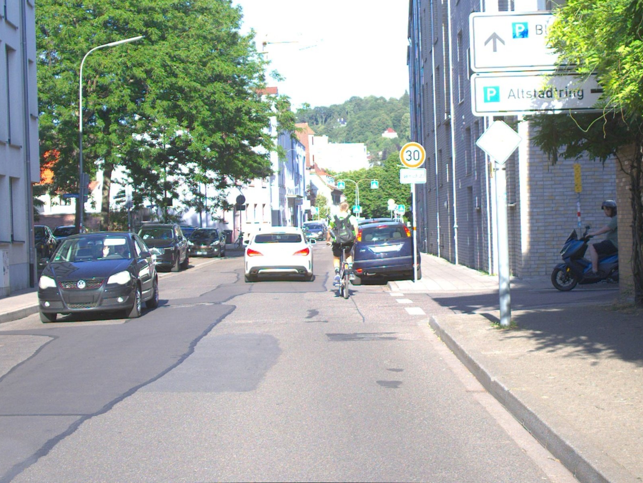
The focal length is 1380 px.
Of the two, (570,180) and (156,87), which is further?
(156,87)

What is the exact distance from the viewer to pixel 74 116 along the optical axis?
179ft

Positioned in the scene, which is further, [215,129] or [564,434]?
[215,129]

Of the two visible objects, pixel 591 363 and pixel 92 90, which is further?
pixel 92 90

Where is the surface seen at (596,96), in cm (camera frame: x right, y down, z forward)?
(332, -174, 1667)

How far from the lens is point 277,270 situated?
34354 millimetres

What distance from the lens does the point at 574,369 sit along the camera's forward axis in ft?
42.2

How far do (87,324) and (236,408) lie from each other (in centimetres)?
1150

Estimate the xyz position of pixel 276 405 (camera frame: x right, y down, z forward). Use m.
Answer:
(-0.40, 1.44, 12.18)

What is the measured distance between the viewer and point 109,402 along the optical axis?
12400 millimetres

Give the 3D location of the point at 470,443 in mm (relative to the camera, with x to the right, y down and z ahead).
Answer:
(1070, 1443, 9925)

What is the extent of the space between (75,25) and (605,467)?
5032 cm

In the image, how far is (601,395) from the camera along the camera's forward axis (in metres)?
11.0

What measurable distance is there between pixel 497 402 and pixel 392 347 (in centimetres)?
490

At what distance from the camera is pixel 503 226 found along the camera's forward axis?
32864 millimetres

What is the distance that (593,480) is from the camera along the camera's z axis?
8.23m

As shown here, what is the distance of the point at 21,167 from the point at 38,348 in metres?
14.4

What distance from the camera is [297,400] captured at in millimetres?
12427

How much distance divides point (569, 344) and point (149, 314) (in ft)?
32.2

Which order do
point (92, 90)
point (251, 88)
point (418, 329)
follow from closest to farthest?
point (418, 329)
point (92, 90)
point (251, 88)

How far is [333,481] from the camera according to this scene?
850 centimetres

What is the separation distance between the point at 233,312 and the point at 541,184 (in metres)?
9.37

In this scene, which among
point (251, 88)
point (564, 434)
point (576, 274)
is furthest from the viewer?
point (251, 88)
